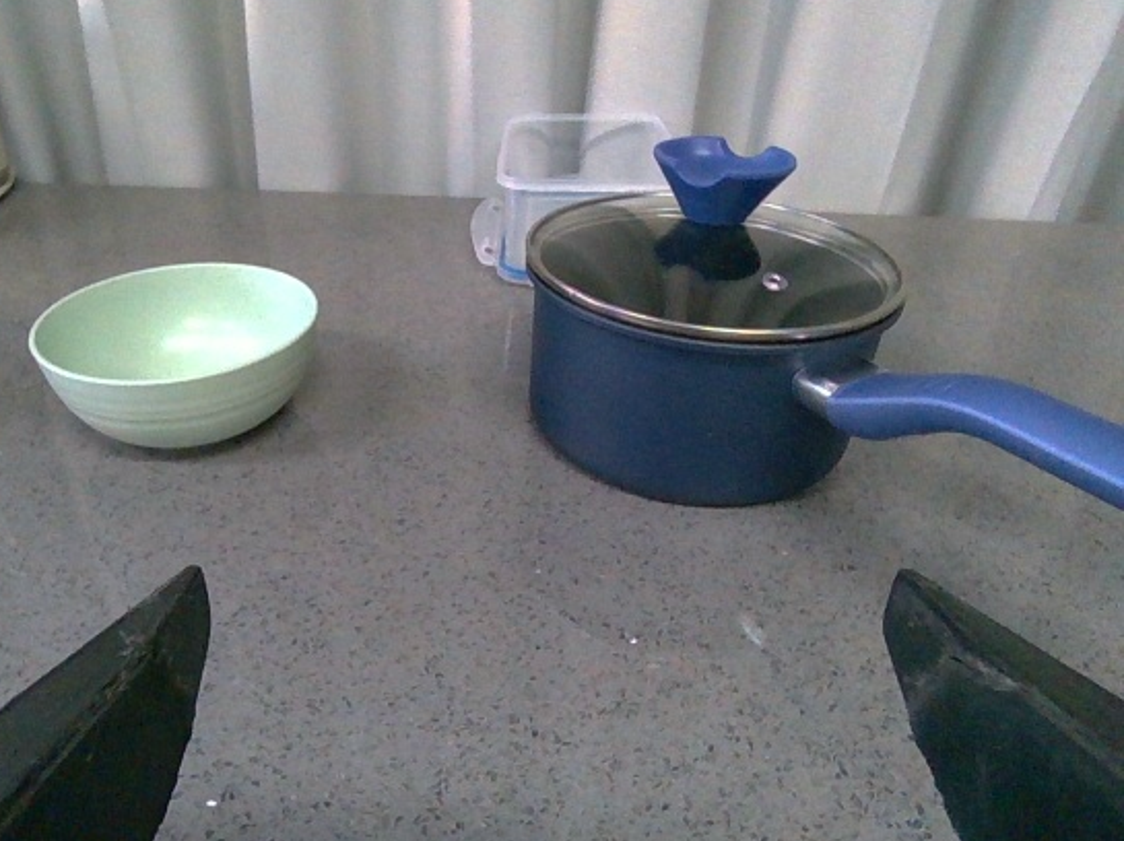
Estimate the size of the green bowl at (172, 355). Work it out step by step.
True span ≈ 12.4 cm
Opposite edges: (34, 355), (310, 355)
Span in the image = 310 - 34 = 276 px
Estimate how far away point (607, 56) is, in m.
0.70
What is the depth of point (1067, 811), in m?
0.07
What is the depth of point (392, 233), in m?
0.67
